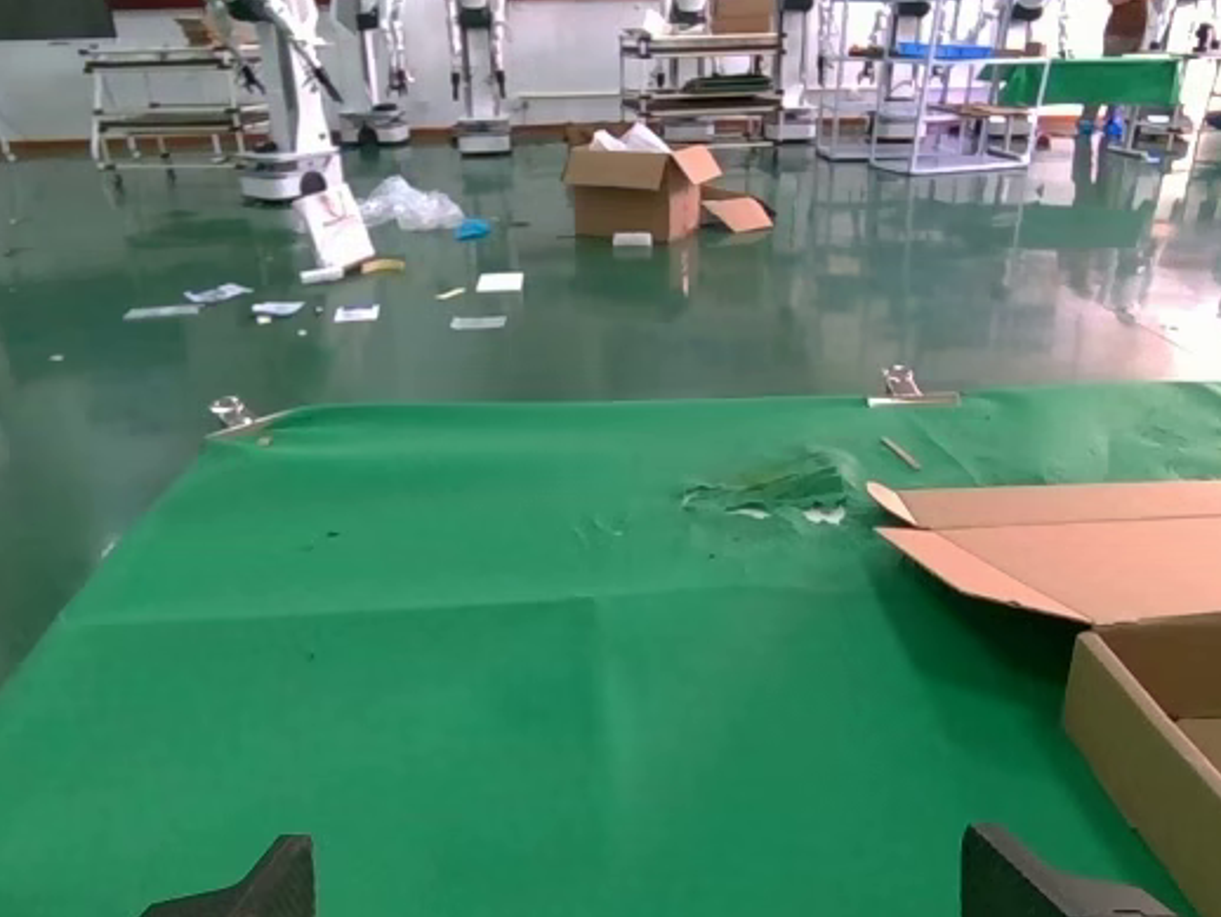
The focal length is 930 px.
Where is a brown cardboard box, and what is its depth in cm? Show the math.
Position in the image: (736, 12)
Edge pixels: (715, 14), (774, 14)
Size in pixels = 774 - 715 = 59 px
Real size ≈ 31.2 cm
Distance from the camera = focal length * real size / size in pixels = 930 * 31.2 / 59 = 491.8 cm
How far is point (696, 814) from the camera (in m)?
0.39
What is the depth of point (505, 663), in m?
0.48
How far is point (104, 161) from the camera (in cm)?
543.4
